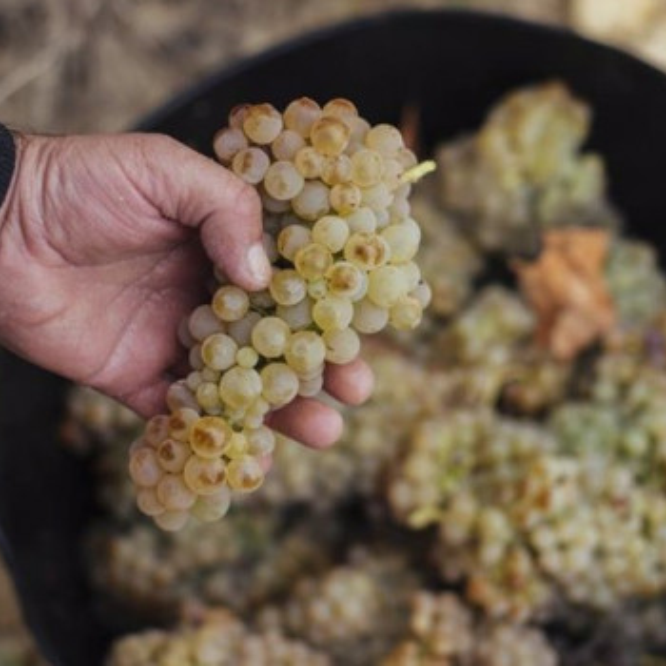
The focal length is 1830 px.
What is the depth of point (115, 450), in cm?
101.0
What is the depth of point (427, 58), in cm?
106.7
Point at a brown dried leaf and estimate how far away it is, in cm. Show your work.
Pixel: (568, 290)
Edge pixels: (566, 360), (569, 229)
Span in the image = √((569 - 566)² + (360 - 229)²) = 131 px
Actual span ≈ 7.4 cm
Distance from the camera = focal length × actual span / span in the image = 1830 × 7.4 / 131 = 103.4 cm
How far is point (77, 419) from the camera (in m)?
1.008
